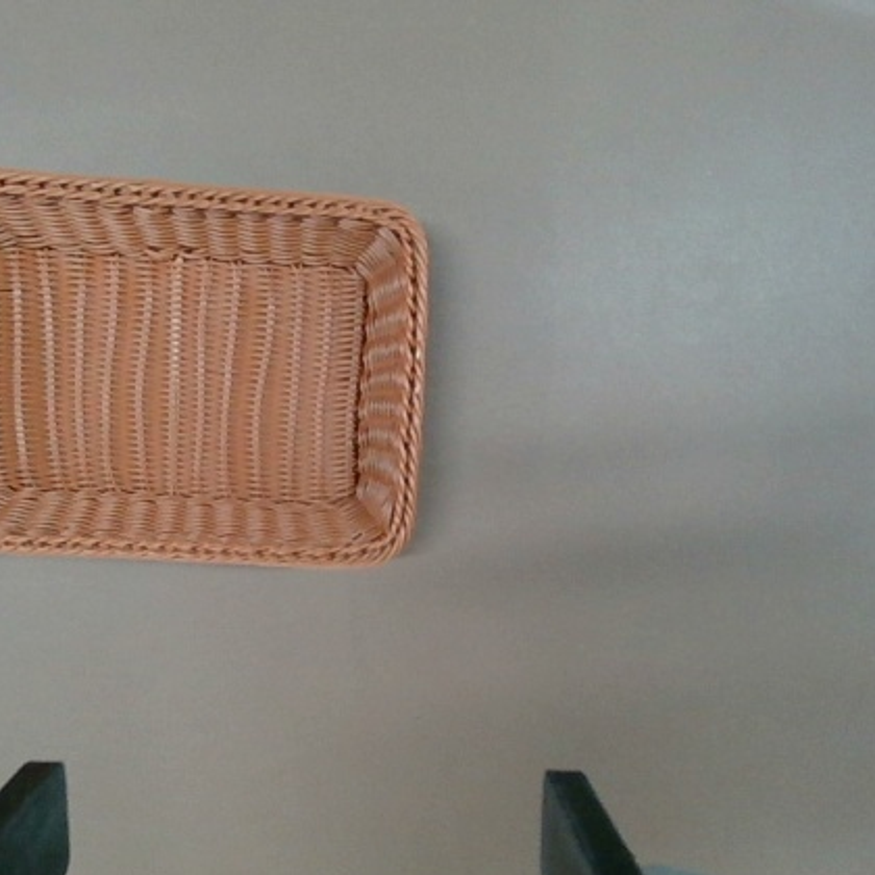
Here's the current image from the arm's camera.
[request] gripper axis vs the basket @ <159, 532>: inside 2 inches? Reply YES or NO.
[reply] NO
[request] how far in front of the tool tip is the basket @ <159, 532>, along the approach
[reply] The basket @ <159, 532> is 40.8 centimeters ahead.
